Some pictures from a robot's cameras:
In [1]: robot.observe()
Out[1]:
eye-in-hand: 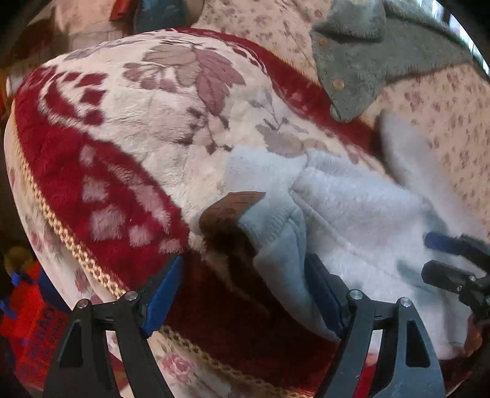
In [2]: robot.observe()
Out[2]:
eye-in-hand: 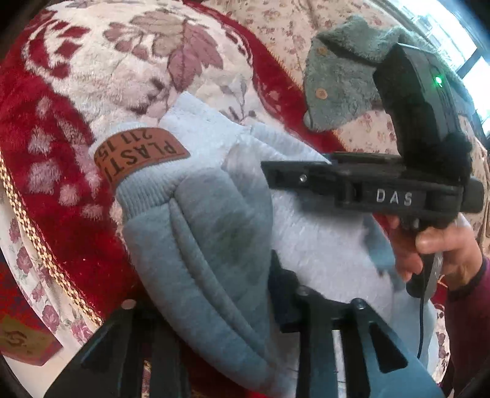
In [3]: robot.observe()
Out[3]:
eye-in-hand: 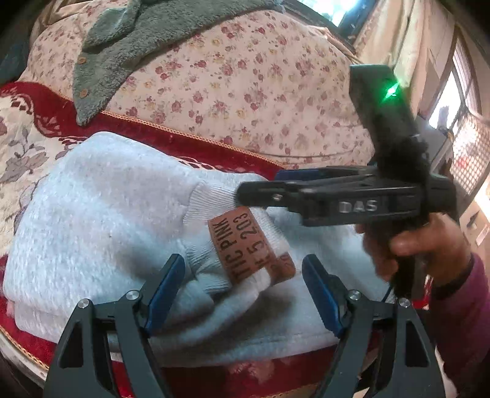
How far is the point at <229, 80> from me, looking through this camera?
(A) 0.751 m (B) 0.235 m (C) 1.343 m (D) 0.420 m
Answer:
D
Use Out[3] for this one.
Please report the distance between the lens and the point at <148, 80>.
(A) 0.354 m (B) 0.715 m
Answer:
A
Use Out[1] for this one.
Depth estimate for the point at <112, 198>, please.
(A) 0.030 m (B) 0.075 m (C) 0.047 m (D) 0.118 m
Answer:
D
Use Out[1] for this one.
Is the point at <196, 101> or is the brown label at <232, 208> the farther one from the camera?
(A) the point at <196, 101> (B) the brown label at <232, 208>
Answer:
A
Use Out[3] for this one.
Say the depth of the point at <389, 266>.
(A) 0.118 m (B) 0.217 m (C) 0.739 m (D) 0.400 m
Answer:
A
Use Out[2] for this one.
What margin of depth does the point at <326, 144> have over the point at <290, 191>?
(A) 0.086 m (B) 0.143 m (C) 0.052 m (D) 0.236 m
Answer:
D
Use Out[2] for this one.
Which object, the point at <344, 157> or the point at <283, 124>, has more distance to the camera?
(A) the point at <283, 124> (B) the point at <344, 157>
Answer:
A
